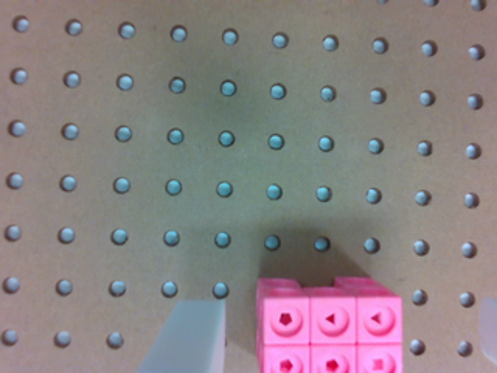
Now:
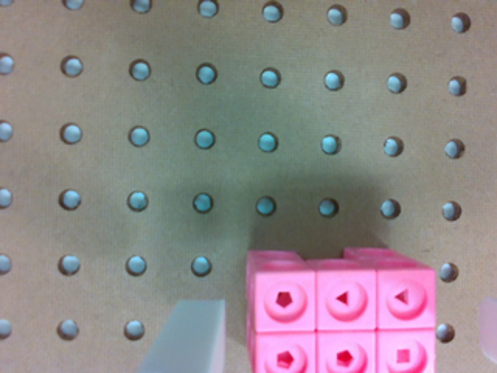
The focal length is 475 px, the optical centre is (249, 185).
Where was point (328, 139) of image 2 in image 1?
[322, 189]
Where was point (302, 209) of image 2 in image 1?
[301, 245]
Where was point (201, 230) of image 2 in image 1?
[220, 262]
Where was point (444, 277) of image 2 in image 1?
[417, 301]
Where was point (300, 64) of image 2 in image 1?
[300, 131]
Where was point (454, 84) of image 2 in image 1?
[422, 146]
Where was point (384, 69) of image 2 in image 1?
[365, 135]
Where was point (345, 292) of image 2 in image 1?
[332, 314]
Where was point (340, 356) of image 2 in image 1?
[329, 364]
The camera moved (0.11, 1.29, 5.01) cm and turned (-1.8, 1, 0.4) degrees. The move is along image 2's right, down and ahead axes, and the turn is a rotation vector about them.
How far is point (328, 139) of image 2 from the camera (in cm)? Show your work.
Same point in image 1: (322, 189)
Lens distortion: small
Without the rotation = (322, 189) rotated by (1.8, -1, -0.4) degrees = (314, 174)
Disparity in y = 174 - 139 = 35 px
Pixels from centre = 174 - 185 = -11 px
Depth = (focal length * move down - pixels from centre * move ahead) / disparity = (475 * 1.29 - (-11) * 5.01) / 35 = (612.75 - (-55.11)) / 35 = 667.86 / 35 = 19.1 cm
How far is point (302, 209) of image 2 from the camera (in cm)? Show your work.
Same point in image 1: (301, 245)
Lens distortion: small
Without the rotation = (301, 245) rotated by (1.8, -1, -0.4) degrees = (293, 229)
Disparity in y = 229 - 209 = 20 px
Pixels from centre = 229 - 185 = 44 px
Depth = (focal length * move down - pixels from centre * move ahead) / disparity = (475 * 1.29 - 44 * 5.01) / 20 = (612.75 - 220.44) / 20 = 392.31 / 20 = 19.6 cm
